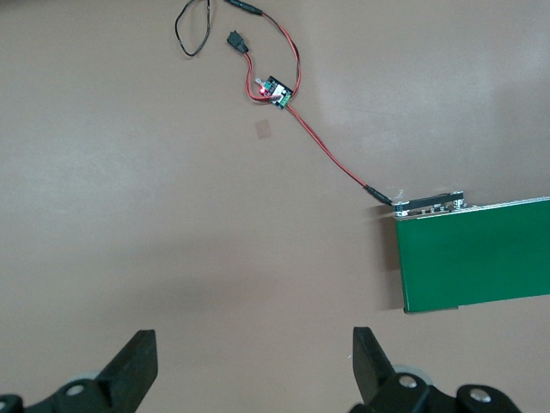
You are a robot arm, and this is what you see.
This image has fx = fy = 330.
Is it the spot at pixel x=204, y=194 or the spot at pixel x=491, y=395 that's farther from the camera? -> That's the spot at pixel x=204, y=194.
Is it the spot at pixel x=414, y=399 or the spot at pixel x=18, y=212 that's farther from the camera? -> That's the spot at pixel x=18, y=212.
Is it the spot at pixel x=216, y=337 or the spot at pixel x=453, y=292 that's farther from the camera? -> That's the spot at pixel x=216, y=337.
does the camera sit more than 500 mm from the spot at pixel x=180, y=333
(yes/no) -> yes
